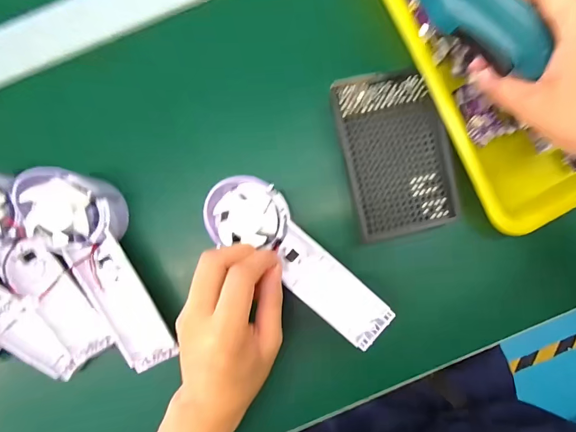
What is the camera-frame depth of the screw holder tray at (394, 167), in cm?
29.6
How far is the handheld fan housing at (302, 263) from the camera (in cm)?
28.0
